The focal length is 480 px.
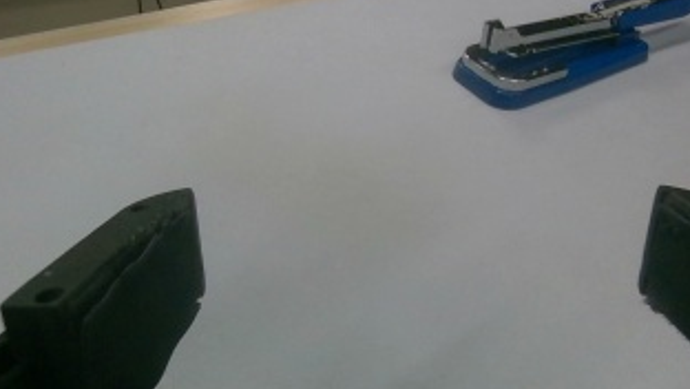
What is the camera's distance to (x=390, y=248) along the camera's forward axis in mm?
204

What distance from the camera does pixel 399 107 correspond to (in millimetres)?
282

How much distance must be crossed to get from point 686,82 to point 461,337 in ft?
0.807

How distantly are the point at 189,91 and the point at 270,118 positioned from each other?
63 mm

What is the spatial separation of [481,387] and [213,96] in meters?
0.225

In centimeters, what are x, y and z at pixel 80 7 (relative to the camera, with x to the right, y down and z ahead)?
(-67.2, -47.7, 123.9)

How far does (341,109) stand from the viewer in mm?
283

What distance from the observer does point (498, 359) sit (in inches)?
6.54

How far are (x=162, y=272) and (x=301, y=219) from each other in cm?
14.0

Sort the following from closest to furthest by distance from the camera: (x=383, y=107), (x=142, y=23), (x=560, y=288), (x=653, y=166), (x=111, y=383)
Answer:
1. (x=111, y=383)
2. (x=560, y=288)
3. (x=653, y=166)
4. (x=383, y=107)
5. (x=142, y=23)

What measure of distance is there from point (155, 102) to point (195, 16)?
18.8 cm

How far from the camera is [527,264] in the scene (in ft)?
0.640

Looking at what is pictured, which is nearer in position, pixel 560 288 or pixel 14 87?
pixel 560 288

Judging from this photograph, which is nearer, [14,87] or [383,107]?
[383,107]

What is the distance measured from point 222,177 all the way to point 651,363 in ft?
0.645

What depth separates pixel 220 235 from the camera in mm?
214

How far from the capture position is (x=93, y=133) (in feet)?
0.898

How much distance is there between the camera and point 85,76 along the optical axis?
320mm

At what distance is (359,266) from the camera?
0.652ft

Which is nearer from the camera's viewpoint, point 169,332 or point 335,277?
point 169,332

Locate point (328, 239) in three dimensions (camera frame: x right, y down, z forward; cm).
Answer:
(-0.7, 1.9, 20.9)

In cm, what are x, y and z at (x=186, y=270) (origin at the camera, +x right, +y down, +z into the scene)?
(-2.8, 1.3, 8.7)

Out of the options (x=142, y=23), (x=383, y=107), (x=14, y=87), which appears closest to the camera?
(x=383, y=107)
